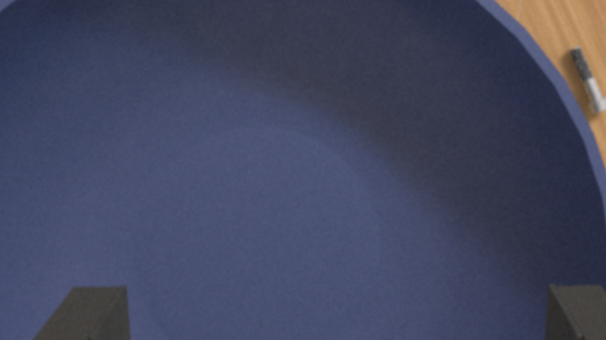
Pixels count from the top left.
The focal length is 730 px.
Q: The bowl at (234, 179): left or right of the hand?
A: left
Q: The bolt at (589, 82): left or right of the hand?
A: right
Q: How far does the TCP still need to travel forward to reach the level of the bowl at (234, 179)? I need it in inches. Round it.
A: approx. 3 inches
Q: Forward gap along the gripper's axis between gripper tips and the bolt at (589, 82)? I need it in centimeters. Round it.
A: approx. 9 centimeters
